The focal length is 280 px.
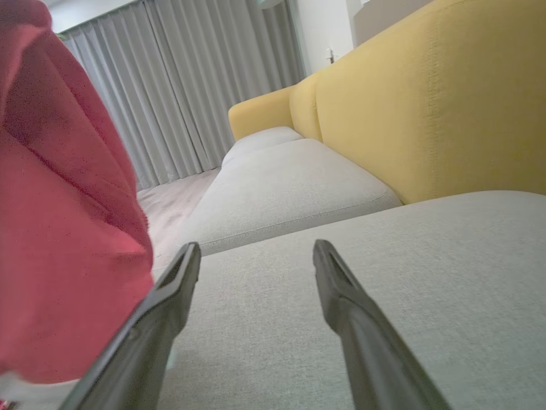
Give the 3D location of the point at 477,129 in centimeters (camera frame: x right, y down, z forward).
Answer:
(36.7, -13.5, 53.4)

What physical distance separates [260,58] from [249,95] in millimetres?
417

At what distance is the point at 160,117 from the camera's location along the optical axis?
350.4 centimetres

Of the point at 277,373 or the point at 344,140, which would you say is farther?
the point at 344,140

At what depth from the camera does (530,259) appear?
0.910 ft

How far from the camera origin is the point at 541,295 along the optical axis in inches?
9.19

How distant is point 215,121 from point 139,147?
1063 millimetres

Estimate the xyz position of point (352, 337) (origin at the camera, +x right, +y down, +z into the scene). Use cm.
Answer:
(2.0, 3.4, 7.0)

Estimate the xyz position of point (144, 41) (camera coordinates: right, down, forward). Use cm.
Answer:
(-147.7, -188.2, 324.8)

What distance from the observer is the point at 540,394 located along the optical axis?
0.545ft

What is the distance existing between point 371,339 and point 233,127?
9.578ft

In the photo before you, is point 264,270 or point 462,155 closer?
point 264,270

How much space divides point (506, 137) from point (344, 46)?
5.129ft

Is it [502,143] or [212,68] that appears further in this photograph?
[212,68]

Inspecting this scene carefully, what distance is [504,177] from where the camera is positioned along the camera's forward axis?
561 mm

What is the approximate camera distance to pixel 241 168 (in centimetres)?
115.6

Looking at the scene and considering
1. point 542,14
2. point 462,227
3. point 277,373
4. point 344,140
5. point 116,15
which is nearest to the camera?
point 277,373

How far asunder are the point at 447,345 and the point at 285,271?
0.183 m

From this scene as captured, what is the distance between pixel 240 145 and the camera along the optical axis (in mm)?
2226

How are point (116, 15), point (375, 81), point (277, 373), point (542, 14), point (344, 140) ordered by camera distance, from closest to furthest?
point (277, 373) < point (542, 14) < point (375, 81) < point (344, 140) < point (116, 15)

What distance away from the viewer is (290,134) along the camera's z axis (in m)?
2.027

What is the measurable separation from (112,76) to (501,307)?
161.01 inches

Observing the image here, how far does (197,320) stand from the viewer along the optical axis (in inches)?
11.61
